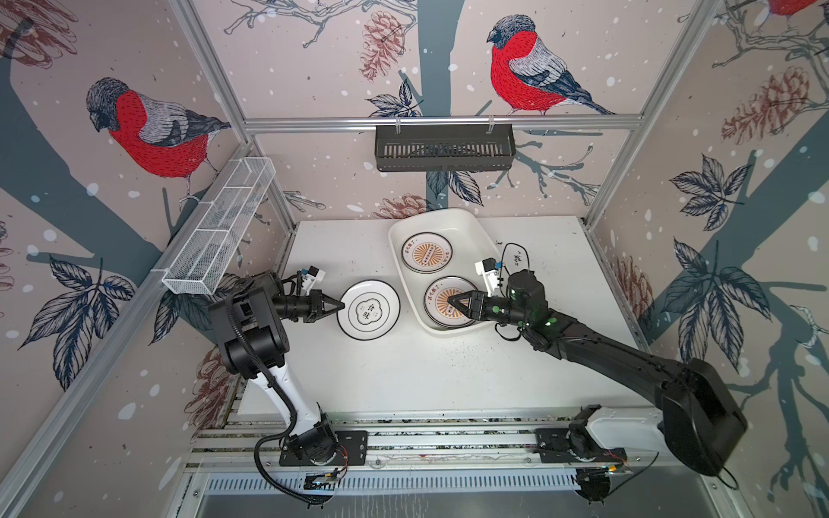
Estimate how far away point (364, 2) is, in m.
0.758
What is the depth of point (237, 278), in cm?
95.2
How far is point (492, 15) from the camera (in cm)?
77.7
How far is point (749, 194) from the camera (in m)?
0.628
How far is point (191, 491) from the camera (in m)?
0.700
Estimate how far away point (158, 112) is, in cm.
68.1
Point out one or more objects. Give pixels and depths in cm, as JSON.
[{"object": "horizontal aluminium frame bar", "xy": [607, 123], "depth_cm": 94.1}, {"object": "white wire mesh shelf", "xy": [196, 269], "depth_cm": 70.9}, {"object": "black thin cable", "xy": [646, 469], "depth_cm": 71.3}]
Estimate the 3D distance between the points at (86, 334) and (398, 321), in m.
0.599
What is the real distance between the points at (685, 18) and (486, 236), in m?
0.734
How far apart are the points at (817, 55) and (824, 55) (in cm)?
1.1
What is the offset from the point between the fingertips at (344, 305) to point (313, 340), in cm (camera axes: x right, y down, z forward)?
-8.0, 9.3, -2.0
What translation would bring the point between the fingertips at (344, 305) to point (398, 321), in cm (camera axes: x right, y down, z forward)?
15.7, 3.6, -4.0
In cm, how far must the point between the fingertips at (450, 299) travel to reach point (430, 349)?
21.1
